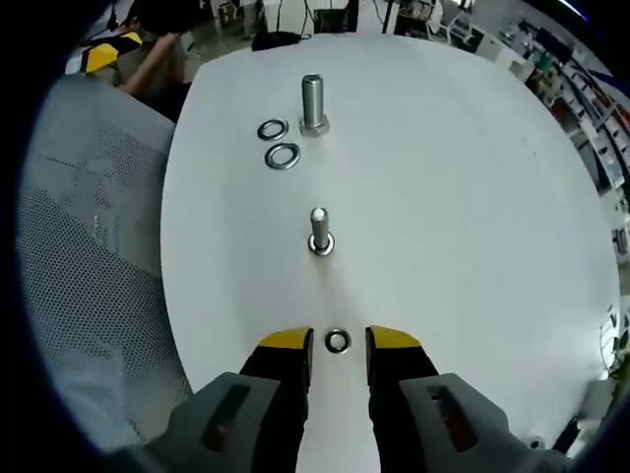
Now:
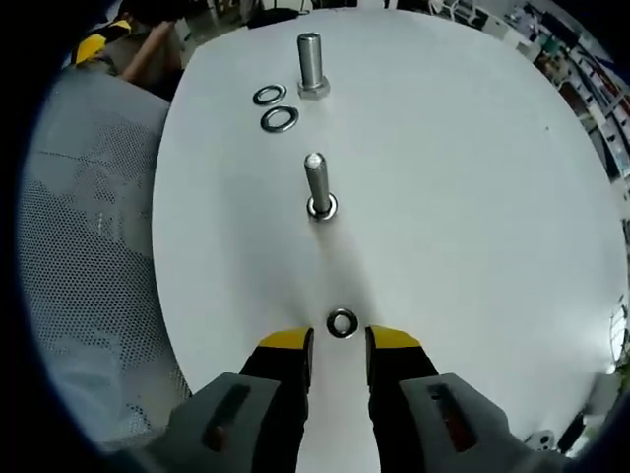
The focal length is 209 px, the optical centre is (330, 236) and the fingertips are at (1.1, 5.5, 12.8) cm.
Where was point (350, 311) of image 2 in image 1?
[345, 332]
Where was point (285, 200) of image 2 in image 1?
[287, 234]
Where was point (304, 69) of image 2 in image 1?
[307, 110]
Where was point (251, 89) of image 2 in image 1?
[255, 121]
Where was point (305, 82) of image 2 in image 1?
[307, 121]
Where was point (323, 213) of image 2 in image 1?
[322, 249]
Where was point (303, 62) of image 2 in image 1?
[306, 104]
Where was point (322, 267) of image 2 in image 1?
[320, 294]
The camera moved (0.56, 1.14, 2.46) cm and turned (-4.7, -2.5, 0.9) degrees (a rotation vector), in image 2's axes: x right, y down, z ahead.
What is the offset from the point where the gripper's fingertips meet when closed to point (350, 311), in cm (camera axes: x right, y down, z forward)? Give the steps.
In image 1: (345, 332)
Lens distortion: small
Corrected for the turn = (345, 332) rotated by (4.7, 2.5, -0.9) degrees = (355, 312)
Parallax in x = 355 - 350 = 5 px, too small to triangulate
Depth by eye ~ 13.0 cm
Right of the camera ~ 1.3 cm
Down from the camera ~ 4.9 cm
From the fingertips = (right, down, depth) - fingertips = (1.3, 4.9, 13.0) - (1.1, 5.5, 12.8) = (0.2, -0.6, 0.2) cm
Between the fingers? yes
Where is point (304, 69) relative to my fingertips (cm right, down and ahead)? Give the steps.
In image 1: (307, 110)
Lens distortion: too large to triangulate
Depth by eye ~ 14.1 cm
Right of the camera ~ -2.3 cm
Down from the camera ~ -14.9 cm
From the fingertips = (right, down, depth) - fingertips = (-2.3, -14.9, 14.1) - (1.1, 5.5, 12.8) = (-3.4, -20.4, 1.3) cm
Between the fingers? no
